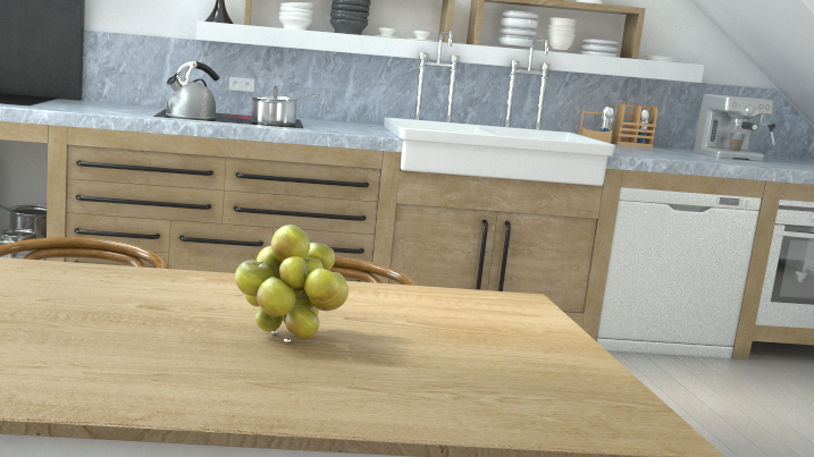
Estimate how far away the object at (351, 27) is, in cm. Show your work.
Endpoints: (330, 23), (367, 23)
True size ~ 19.8 cm
Apparent size = 367 - 330 = 37 px
Focal length ~ 1010 px
Distance = focal length * true size / apparent size = 1010 * 19.8 / 37 = 540.5 cm
